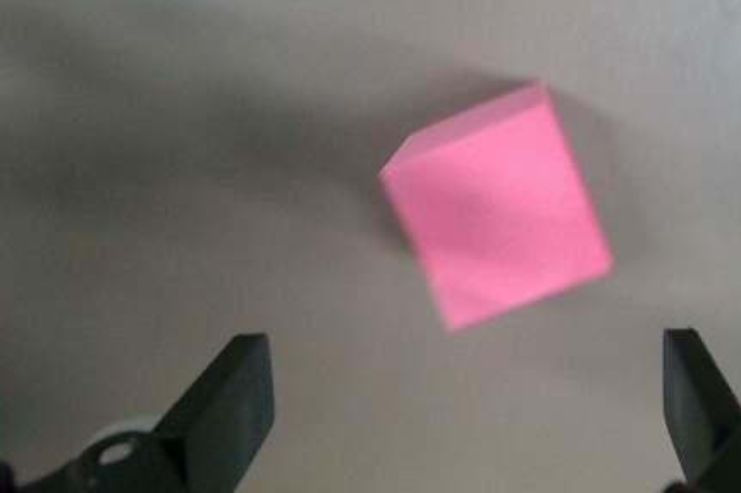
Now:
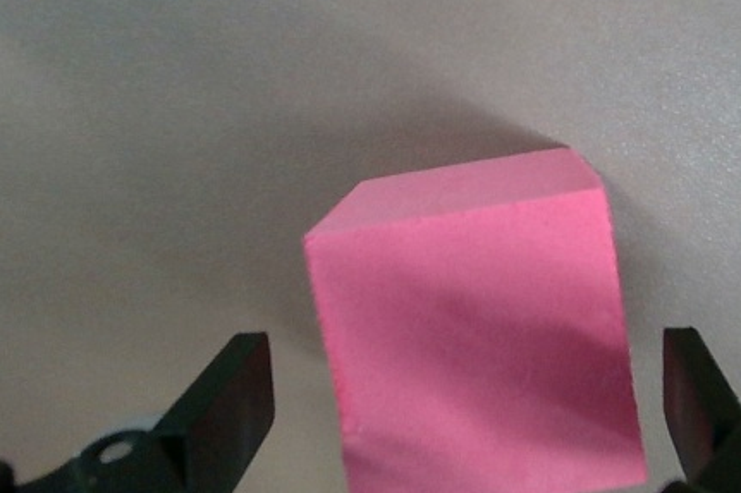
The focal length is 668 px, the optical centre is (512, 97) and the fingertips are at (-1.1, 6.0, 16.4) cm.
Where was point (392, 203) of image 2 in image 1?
[428, 143]
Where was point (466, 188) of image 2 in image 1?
[471, 123]
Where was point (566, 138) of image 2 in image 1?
[536, 74]
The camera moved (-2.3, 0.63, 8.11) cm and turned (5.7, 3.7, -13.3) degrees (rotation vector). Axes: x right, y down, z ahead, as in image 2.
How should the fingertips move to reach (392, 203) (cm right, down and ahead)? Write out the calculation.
Same point in image 1: (428, 143)
Lens distortion: small
Corrected for the turn = (428, 143) rotated by (-5.7, -3.7, 13.3) degrees = (367, 185)
Disparity in x = 367 - 392 = -25 px
Pixels from centre = 367 - 512 = -145 px
Depth = (focal length * move right - pixels from centre * move ahead) / disparity = (668 * (-2.3) - (-145) * 8.11) / (-25) = (-1536.4 - (-1175.95)) / (-25) = -360.45 / (-25) = 14.4 cm
Right of the camera = (x - centre x) * depth / focal length = (392 - 512) * 14.4 / 668 = -2.6 cm
Down from the camera = (y - centre y) * depth / focal length = (203 - 97) * 14.4 / 668 = 2.3 cm
From the fingertips = (right, down, depth) - fingertips = (-2.6, 2.3, 14.4) - (-1.1, 6.0, 16.4) = (-1.5, -3.7, -2.0) cm
Would closing now pinch that exact spot? no
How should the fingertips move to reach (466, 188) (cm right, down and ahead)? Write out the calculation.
Same point in image 1: (471, 123)
Lens distortion: small
Corrected for the turn = (471, 123) rotated by (-5.7, -3.7, 13.3) degrees = (415, 174)
Disparity in x = 415 - 466 = -51 px
Pixels from centre = 415 - 512 = -97 px
Depth = (focal length * move right - pixels from centre * move ahead) / disparity = (668 * (-2.3) - (-97) * 8.11) / (-51) = (-1536.4 - (-786.67)) / (-51) = -749.73 / (-51) = 14.7 cm
Right of the camera = (x - centre x) * depth / focal length = (466 - 512) * 14.7 / 668 = -1.0 cm
Down from the camera = (y - centre y) * depth / focal length = (188 - 97) * 14.7 / 668 = 2.0 cm
From the fingertips = (right, down, depth) - fingertips = (-1.0, 2.0, 14.7) - (-1.1, 6.0, 16.4) = (0.1, -4.0, -1.7) cm
Would closing now pinch that exact spot? no
